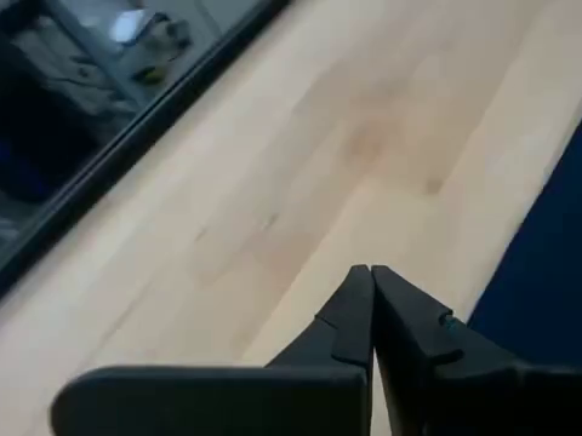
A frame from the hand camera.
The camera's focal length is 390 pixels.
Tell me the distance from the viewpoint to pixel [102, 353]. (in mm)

243mm

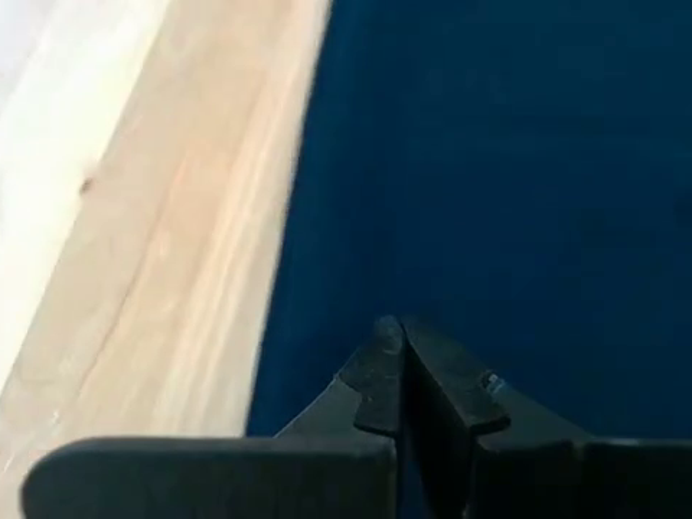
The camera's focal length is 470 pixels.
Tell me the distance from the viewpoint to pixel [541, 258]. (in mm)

134mm

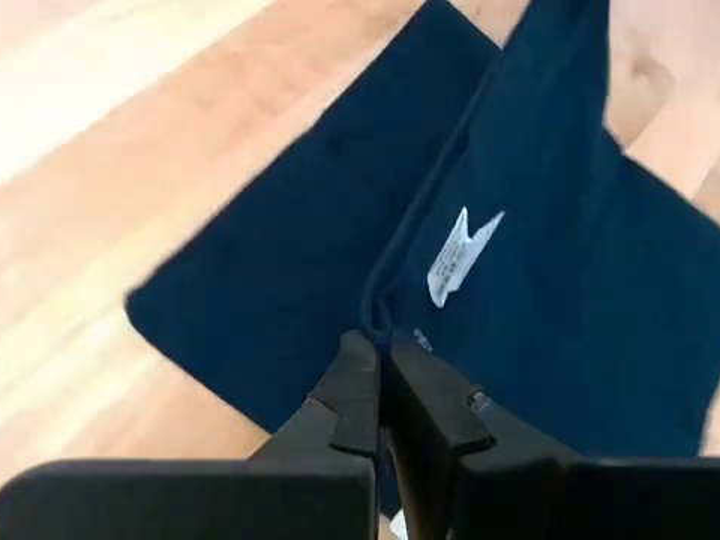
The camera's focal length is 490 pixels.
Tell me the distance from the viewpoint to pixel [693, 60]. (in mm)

330mm

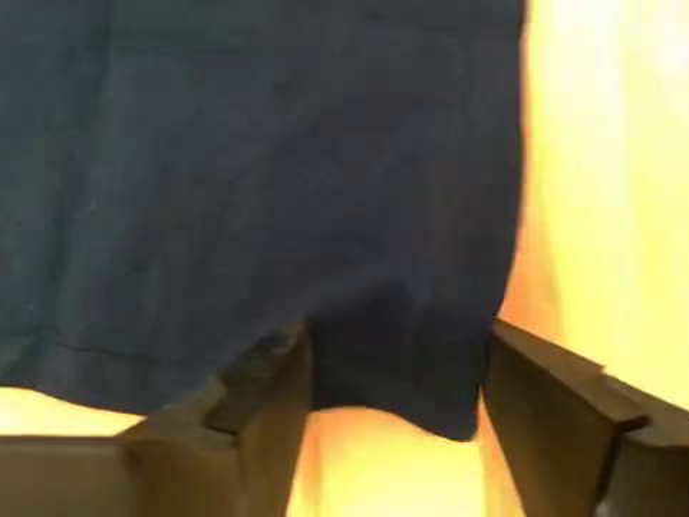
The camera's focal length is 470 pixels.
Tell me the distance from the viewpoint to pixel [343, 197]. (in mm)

123mm

